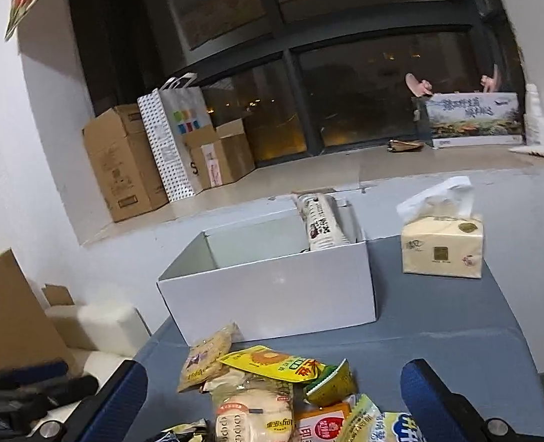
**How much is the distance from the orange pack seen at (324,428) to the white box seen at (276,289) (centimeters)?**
18.4 centimeters

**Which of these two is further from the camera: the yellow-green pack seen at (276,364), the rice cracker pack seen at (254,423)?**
the yellow-green pack

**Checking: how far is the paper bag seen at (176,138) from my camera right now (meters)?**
0.985 meters

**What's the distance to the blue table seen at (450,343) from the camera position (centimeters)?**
29.7 centimeters

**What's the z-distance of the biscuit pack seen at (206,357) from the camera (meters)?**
0.352 meters

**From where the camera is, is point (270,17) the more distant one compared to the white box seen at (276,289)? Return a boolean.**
true

